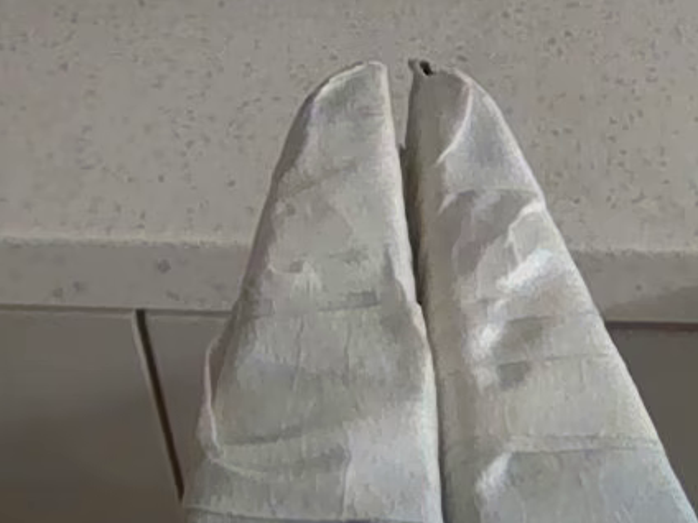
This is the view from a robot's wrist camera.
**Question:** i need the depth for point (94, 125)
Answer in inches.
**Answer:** About 13.1in

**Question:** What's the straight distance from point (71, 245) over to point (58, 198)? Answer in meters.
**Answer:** About 0.016m

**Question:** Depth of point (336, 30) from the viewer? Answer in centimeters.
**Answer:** About 35.3cm

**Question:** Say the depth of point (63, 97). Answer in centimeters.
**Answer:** About 33.9cm

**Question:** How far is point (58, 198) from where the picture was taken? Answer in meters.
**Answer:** About 0.317m

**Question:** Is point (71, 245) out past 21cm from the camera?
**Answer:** Yes

